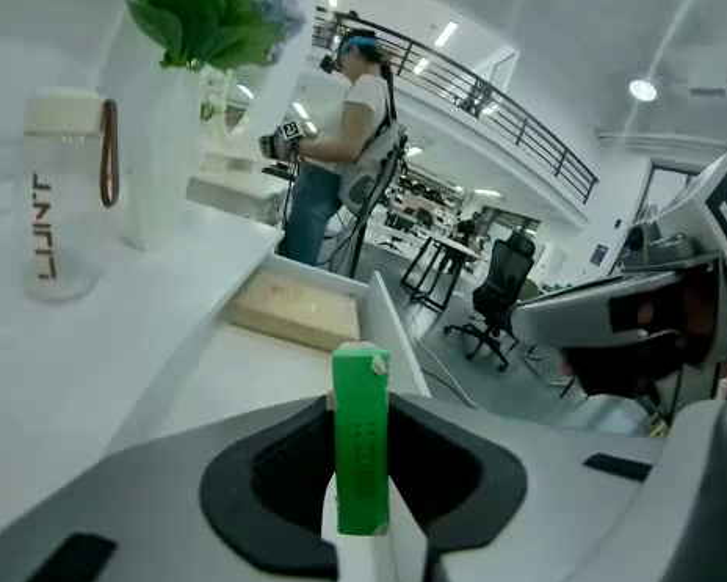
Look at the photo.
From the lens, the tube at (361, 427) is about 9.2 cm away.
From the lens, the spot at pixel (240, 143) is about 112.6 cm away.
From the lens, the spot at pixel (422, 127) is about 365.5 cm away.
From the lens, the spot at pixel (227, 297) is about 23.2 cm away.
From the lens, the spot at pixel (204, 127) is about 68.7 cm away.
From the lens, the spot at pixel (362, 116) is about 74.6 cm away.
